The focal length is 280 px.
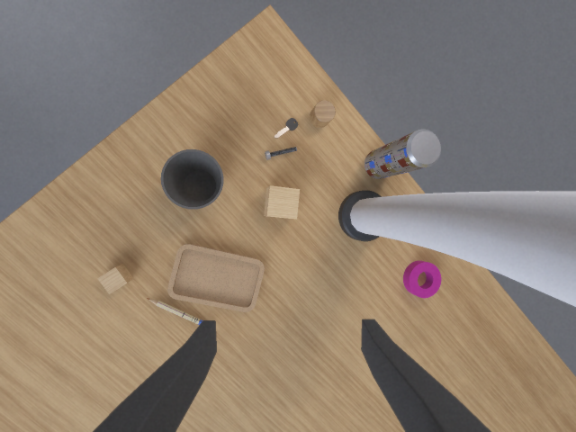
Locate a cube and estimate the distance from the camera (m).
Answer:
(282, 202), 0.434 m

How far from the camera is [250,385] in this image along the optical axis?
47.4 cm

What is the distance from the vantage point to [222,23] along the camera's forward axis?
1.157 meters

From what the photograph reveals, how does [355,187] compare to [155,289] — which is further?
[355,187]

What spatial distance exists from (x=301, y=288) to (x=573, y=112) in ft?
6.351

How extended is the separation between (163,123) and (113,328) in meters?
0.328

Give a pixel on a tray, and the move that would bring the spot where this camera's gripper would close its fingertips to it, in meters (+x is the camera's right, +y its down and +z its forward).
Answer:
(215, 278), offset (-0.118, 0.043, 0.320)

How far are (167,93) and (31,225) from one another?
11.03 inches

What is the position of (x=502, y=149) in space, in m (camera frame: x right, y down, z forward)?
(1.082, -0.333, 1.420)

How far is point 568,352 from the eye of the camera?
1507 mm

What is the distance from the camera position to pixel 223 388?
0.465 metres

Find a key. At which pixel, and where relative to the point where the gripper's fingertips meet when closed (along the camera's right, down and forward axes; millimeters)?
(289,127), offset (2, -210, 341)

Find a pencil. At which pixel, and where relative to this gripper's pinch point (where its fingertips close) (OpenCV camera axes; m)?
(175,311), offset (-0.177, 0.092, 0.304)

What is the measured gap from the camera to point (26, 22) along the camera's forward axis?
3.367 feet

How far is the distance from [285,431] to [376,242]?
0.364 meters

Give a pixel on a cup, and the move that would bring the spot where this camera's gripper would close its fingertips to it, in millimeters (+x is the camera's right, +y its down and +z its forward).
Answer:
(192,179), offset (-154, -117, 311)

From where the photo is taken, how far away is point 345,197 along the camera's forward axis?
503 mm

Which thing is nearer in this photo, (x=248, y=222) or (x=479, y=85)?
(x=248, y=222)

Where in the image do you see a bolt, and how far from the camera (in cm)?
(279, 152), 46.9 cm

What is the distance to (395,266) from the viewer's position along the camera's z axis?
20.59 inches

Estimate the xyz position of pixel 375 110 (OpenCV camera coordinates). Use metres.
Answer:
(0.401, -0.484, 1.288)

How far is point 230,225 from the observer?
0.466 meters

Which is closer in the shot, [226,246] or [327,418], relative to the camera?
[226,246]
